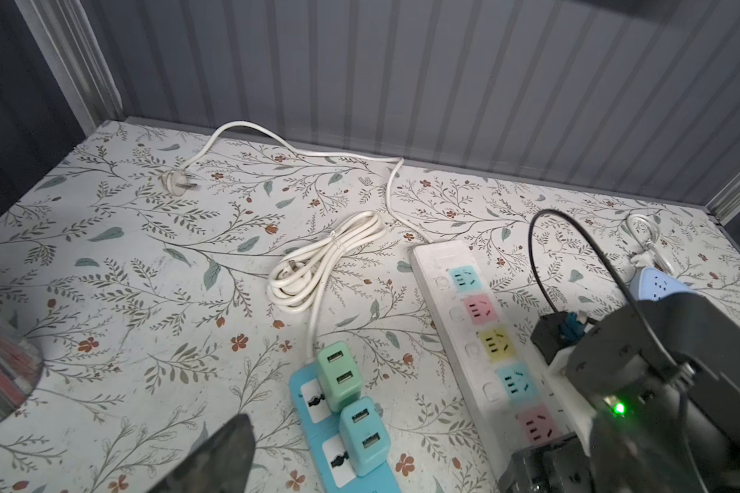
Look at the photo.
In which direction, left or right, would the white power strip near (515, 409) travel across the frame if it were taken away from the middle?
Right
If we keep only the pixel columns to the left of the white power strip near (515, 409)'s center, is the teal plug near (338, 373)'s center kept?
Yes
